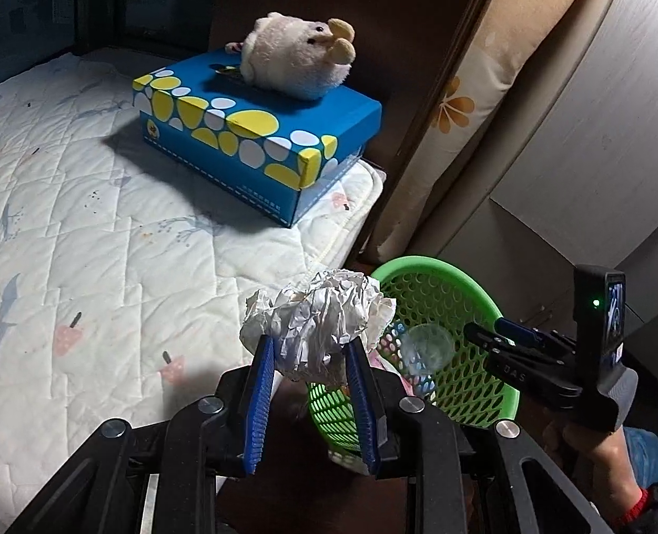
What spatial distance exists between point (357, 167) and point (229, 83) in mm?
182

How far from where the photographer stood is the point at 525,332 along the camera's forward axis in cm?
28.2

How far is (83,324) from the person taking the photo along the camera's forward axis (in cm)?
19.3

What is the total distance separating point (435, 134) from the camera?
637mm

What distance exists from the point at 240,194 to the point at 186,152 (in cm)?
7.6

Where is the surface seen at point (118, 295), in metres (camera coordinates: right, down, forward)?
(-0.166, 0.023, 0.216)

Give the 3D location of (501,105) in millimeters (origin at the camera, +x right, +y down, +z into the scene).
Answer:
(436, -395, 650)

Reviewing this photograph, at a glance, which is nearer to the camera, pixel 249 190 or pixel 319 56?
pixel 319 56

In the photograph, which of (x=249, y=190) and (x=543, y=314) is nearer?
(x=249, y=190)

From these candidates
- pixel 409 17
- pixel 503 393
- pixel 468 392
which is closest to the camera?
pixel 409 17

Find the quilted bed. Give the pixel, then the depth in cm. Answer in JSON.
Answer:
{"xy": [98, 233], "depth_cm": 23.9}

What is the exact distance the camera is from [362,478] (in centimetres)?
69.2

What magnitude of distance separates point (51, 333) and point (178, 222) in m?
0.151

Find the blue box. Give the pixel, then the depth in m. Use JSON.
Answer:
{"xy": [255, 138], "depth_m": 0.231}

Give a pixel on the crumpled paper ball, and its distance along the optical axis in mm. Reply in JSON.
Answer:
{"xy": [319, 322], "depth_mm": 127}

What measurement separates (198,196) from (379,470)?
290 millimetres

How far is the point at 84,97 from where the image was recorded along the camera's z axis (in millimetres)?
349

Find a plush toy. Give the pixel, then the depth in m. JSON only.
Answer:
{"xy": [303, 57], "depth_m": 0.224}

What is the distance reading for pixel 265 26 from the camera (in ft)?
0.725

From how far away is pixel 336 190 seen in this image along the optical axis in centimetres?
34.6

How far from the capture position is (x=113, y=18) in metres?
0.465
